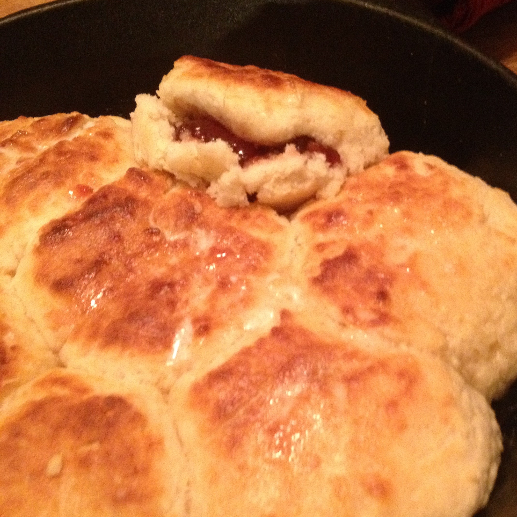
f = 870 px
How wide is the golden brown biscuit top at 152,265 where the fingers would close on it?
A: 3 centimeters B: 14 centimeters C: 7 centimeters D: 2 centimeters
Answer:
C
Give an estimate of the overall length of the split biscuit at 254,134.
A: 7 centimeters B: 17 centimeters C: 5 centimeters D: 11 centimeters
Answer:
A
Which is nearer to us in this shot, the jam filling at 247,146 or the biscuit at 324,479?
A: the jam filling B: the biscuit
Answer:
B
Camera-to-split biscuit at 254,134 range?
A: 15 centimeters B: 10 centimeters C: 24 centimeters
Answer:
C
